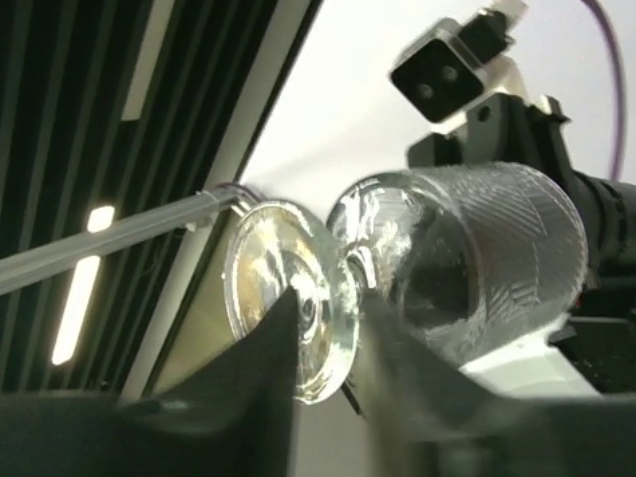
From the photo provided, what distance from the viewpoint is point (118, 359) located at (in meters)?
3.949

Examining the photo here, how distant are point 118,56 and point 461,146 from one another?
2.185 meters

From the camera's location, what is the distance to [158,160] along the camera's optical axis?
2.784m

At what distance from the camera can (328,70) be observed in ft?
2.915

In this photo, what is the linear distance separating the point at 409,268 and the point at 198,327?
12.283 feet

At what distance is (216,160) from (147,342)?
151.9 cm

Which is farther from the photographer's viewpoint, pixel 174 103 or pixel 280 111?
pixel 174 103

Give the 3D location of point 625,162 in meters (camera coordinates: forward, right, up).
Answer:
(0.680, 0.370, 0.091)

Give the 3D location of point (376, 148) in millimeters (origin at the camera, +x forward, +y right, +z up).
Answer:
(880, 90, 138)

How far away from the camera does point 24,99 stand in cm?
203.1

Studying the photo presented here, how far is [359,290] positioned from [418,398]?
69 mm

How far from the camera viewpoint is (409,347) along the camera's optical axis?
100 mm

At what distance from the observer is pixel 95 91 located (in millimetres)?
2210

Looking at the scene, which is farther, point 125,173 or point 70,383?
point 70,383

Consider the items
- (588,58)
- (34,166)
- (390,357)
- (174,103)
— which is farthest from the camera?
(174,103)

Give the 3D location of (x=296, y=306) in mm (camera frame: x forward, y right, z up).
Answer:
(130, -5, -15)

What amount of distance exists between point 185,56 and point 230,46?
0.839 ft

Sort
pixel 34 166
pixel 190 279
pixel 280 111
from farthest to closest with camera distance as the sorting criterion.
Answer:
pixel 190 279 > pixel 34 166 > pixel 280 111

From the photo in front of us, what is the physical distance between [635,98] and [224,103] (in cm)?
240.7

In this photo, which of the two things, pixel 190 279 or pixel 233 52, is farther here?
pixel 190 279

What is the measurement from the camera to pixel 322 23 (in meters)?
0.872

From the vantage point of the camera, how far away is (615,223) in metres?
0.292

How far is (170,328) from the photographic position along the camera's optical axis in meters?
3.810
